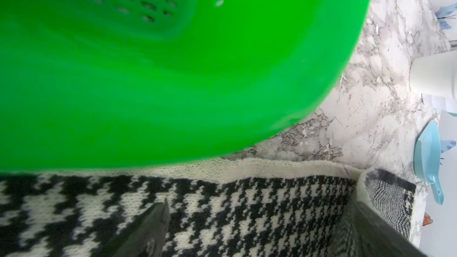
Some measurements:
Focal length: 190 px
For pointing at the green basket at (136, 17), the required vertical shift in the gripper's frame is up.
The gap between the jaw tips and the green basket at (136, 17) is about 119 mm.
